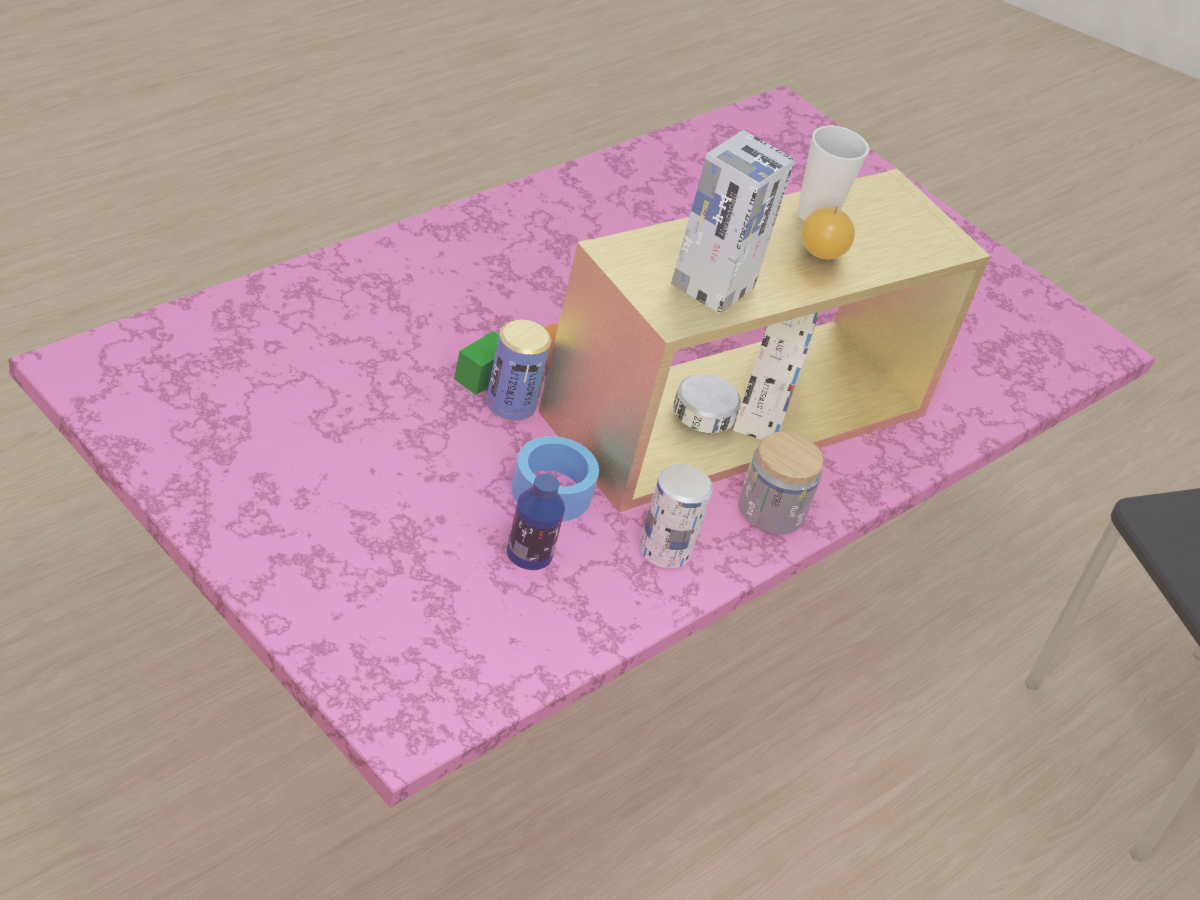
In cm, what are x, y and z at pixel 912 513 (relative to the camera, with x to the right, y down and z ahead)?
(61.8, 12.6, 381.2)

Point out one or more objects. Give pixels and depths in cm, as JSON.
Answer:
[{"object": "box", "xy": [731, 220], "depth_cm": 219.6}, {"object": "block", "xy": [477, 363], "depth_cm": 248.0}]

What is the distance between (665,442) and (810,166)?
39.7 centimetres

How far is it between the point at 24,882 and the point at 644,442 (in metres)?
1.22

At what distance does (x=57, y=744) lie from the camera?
302.9 centimetres

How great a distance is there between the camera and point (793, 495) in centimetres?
237.5

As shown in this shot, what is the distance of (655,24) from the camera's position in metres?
5.00

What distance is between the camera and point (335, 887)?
9.637 ft

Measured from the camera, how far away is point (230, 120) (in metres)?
4.33

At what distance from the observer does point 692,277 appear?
89.48 inches

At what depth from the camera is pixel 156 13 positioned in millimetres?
4589

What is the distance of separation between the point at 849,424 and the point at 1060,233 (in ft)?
7.41

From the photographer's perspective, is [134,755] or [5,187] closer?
[134,755]

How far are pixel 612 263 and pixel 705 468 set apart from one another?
318mm

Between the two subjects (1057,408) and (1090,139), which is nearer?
(1057,408)

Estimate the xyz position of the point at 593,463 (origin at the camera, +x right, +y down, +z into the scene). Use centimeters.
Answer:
(-0.8, 1.7, 238.7)

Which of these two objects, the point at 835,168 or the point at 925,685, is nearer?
the point at 835,168

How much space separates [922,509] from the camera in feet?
12.55
